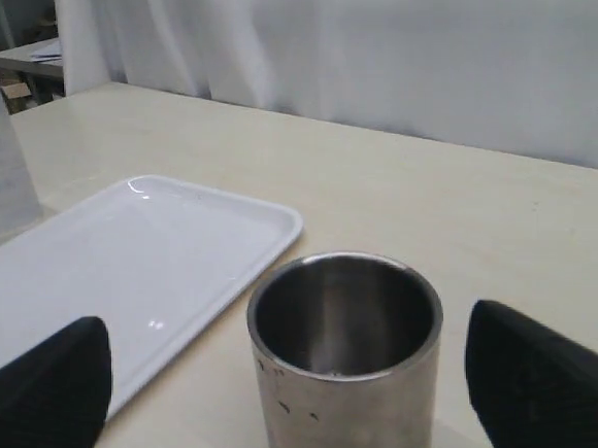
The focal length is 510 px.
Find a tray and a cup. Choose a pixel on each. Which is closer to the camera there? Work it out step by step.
Tray: at (155, 252), depth ≈ 37.9 cm
Cup: at (344, 324), depth ≈ 23.0 cm
Depths: 23.0 < 37.9
Closer: cup
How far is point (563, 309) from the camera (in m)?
0.290
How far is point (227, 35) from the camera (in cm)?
61.7
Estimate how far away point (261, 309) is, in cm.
20.0
